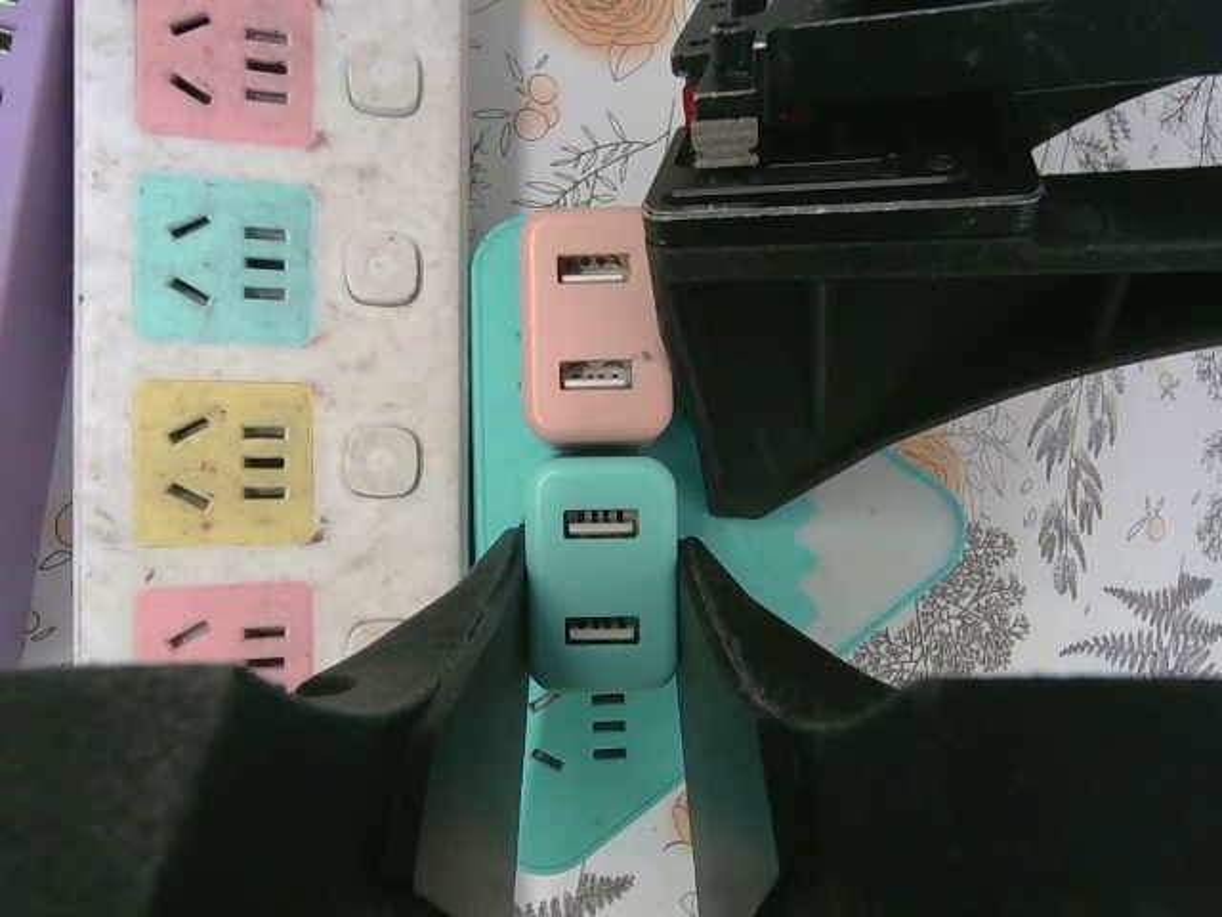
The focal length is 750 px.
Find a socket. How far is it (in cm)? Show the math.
Position in the image: (222, 447)
Opposite edges: (223, 383), (223, 545)
Apparent span = 545 − 383 = 162 px
Actual span ≈ 3.3 cm
Depth = focal length × actual span ÷ apparent span = 750 × 3.3 ÷ 162 = 15.3 cm
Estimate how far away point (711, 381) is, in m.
0.133
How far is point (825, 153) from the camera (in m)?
0.105
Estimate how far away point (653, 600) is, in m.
0.126
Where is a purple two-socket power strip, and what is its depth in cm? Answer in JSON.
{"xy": [41, 243], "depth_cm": 14.9}
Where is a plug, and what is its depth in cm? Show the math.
Position in the image: (596, 371)
Opposite edges: (593, 210), (598, 443)
Apparent span = √((598 − 593)² + (443 − 210)²) = 233 px
Actual span ≈ 3.9 cm
Depth = focal length × actual span ÷ apparent span = 750 × 3.9 ÷ 233 = 12.6 cm
